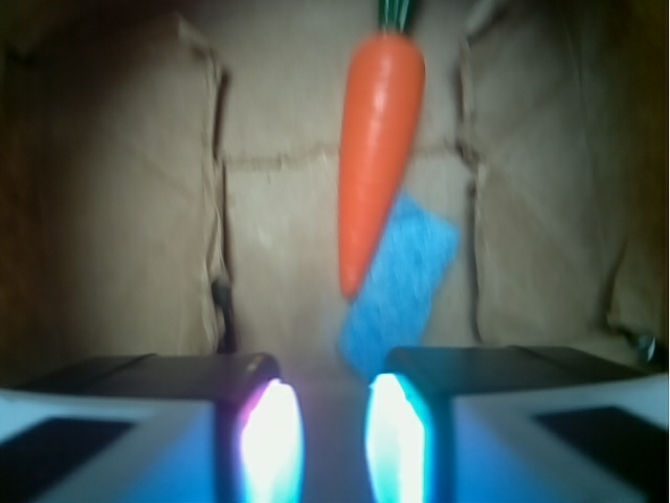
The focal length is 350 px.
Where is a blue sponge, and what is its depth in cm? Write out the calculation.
Position in the image: (389, 313)
Edge pixels: (363, 375), (431, 215)
Size in pixels = √((431 − 363)² + (375 − 215)²) = 174 px
Actual size ≈ 6.4 cm
Depth = focal length × actual size / size in pixels = 350 × 6.4 / 174 = 12.9 cm
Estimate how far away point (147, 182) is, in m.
0.149
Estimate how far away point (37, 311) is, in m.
0.151
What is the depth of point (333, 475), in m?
0.146
